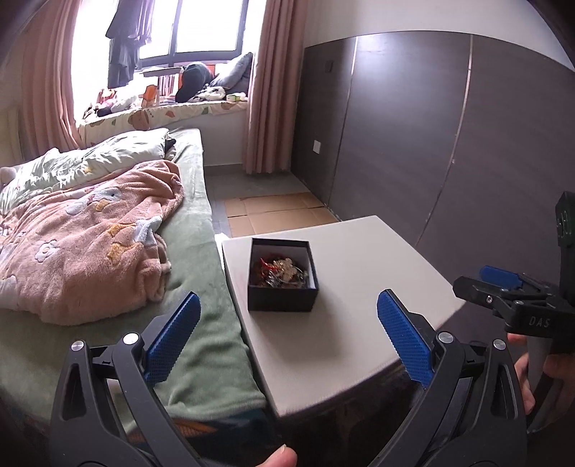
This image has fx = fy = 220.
depth of the bed at (107,251)	28 cm.
pixel of the black box	(282,274)
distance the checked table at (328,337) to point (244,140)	No checked table in this image.
